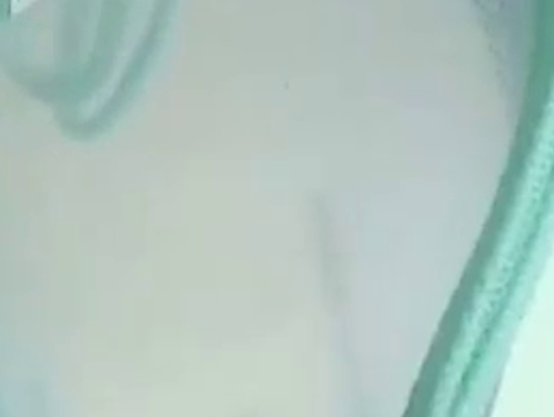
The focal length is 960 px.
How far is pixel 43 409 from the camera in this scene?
0.25 m

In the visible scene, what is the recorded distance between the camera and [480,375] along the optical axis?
4.98 inches

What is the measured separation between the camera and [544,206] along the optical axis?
129mm

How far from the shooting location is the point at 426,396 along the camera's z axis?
12.6 centimetres

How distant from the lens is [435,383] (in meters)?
0.13
